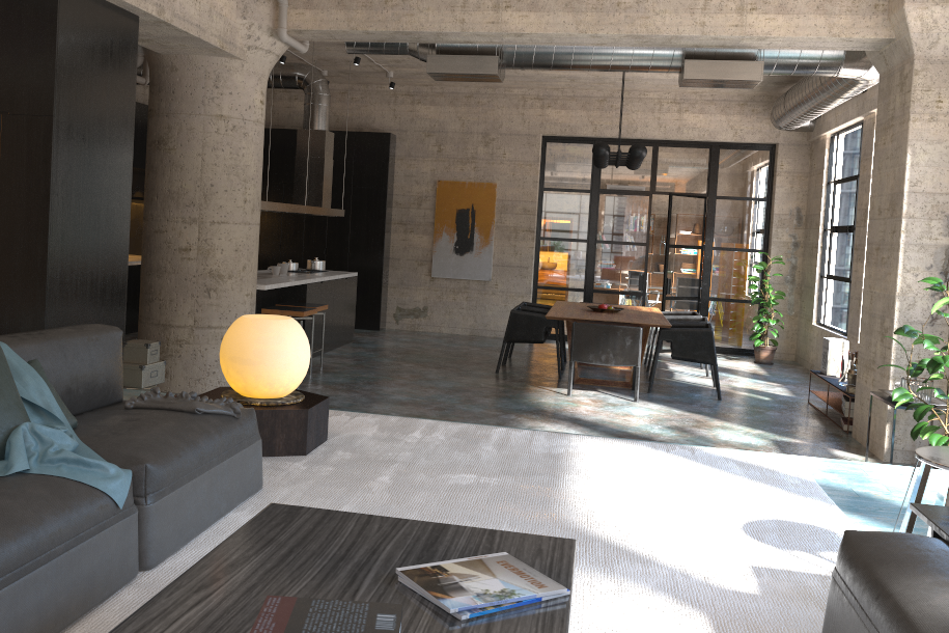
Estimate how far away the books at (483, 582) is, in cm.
217.2
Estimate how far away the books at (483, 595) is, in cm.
217.2
